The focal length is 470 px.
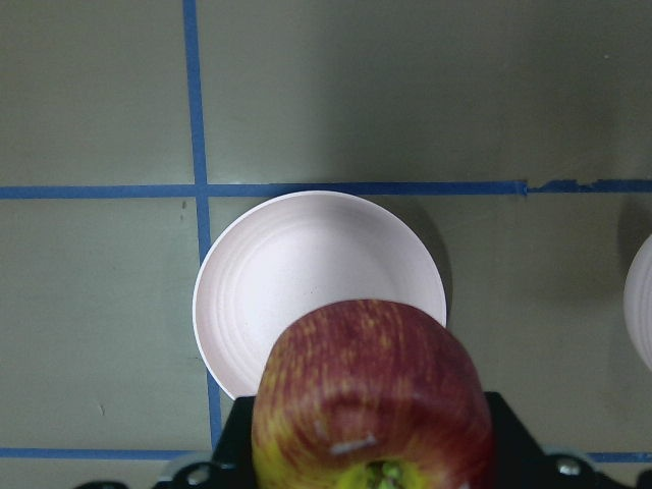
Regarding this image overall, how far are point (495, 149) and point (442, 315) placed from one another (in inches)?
5.38

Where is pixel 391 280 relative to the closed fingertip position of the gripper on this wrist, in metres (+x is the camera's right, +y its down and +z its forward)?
(0.039, -0.028, 0.228)

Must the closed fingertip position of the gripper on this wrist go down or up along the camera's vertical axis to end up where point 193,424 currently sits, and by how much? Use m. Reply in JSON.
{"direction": "down", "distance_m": 0.105}

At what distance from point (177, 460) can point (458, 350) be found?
384 mm

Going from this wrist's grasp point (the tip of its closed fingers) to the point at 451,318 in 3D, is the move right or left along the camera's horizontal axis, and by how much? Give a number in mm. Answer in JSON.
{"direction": "right", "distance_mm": 91}

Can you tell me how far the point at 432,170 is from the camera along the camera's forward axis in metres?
0.374

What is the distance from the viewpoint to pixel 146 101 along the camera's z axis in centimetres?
37.2

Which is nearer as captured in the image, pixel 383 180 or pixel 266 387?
pixel 266 387

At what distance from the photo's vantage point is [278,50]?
361 mm

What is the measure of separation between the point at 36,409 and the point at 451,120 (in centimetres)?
44.4

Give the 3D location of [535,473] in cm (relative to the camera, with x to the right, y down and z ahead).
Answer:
(4.9, 5.5, 11.3)

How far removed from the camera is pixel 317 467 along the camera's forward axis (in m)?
0.114

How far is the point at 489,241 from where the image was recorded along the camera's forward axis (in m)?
0.384

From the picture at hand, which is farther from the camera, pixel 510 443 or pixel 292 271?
pixel 292 271

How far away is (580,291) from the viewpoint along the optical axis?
1.277 feet

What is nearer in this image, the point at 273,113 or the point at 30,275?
the point at 273,113

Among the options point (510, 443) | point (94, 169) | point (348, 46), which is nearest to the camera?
point (510, 443)

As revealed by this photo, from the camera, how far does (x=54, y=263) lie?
401mm

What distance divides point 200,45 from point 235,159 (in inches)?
3.54

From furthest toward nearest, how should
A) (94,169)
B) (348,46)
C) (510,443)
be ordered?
(94,169)
(348,46)
(510,443)

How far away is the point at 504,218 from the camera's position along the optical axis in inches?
14.94

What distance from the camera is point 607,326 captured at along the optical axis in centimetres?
39.4

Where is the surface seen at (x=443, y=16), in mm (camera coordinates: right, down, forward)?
(85, -170, 352)

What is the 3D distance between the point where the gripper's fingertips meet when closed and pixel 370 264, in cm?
23.1

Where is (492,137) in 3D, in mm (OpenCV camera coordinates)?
(126, -83, 368)

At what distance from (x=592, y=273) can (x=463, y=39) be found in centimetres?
21.5

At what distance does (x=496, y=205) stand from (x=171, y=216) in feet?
0.868
